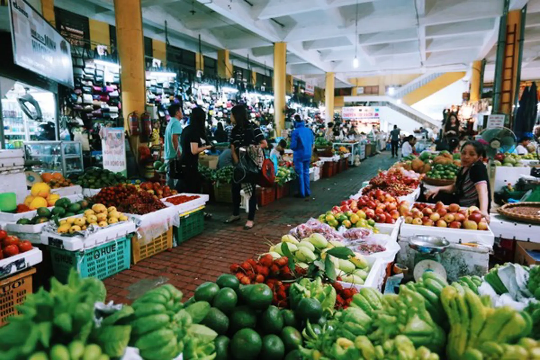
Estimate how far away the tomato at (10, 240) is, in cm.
298.4
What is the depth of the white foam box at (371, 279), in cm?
253.1
